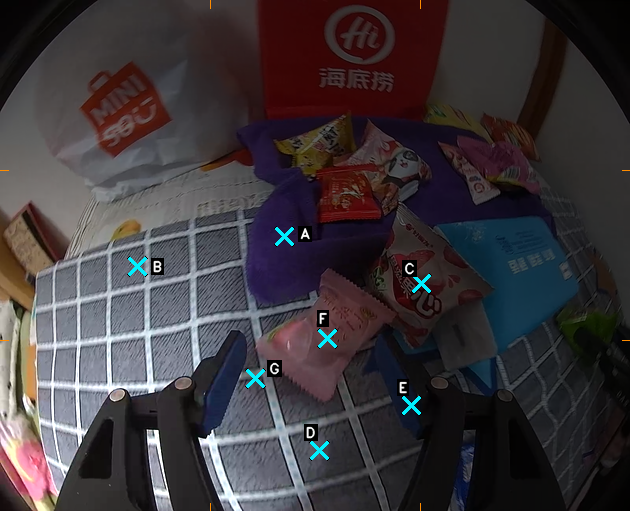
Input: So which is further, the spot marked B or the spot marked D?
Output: the spot marked B
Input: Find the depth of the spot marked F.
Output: 134 mm
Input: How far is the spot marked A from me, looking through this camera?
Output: 144 mm
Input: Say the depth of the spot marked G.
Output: 135 mm
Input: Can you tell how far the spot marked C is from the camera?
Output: 121 mm
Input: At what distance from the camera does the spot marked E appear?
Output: 68 mm
